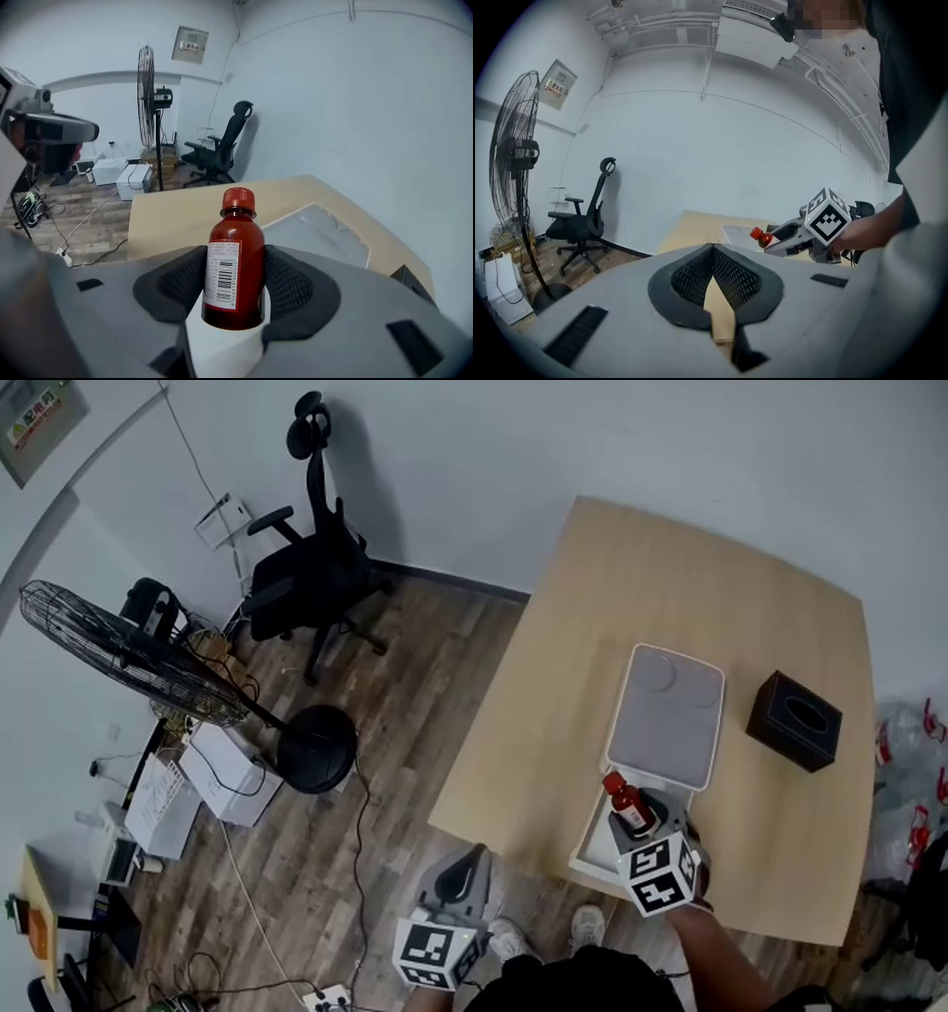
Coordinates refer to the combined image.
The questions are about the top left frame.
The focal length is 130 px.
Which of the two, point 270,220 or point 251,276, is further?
point 270,220

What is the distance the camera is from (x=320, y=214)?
29.4 cm

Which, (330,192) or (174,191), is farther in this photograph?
(330,192)

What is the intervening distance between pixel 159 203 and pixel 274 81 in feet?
4.589

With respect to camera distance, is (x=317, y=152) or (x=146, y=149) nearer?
(x=317, y=152)

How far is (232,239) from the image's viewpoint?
0.089 m

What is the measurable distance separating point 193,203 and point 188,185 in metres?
1.320

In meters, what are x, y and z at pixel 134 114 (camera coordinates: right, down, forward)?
(-1.481, -1.048, 1.388)

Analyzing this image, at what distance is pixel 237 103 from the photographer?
1.059 metres

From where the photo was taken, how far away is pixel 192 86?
151.7cm

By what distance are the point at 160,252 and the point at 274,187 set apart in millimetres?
469

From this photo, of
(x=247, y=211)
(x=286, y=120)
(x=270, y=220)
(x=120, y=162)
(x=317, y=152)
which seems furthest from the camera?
(x=120, y=162)

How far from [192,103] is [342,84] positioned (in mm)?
1882

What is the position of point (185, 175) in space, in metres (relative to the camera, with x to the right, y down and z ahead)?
(-0.775, -0.194, 1.851)

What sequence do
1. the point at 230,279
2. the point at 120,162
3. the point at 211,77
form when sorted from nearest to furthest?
the point at 230,279, the point at 120,162, the point at 211,77

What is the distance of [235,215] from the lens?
0.331 ft

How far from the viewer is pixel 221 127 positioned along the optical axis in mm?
1864

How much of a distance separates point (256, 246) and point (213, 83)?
2287mm

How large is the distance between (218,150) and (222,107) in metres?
1.032

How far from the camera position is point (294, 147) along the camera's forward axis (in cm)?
98.5

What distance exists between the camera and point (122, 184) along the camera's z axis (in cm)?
107.4

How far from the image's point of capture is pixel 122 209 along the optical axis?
1.089 m

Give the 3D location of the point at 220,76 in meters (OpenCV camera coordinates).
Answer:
(-0.250, -1.726, 1.564)
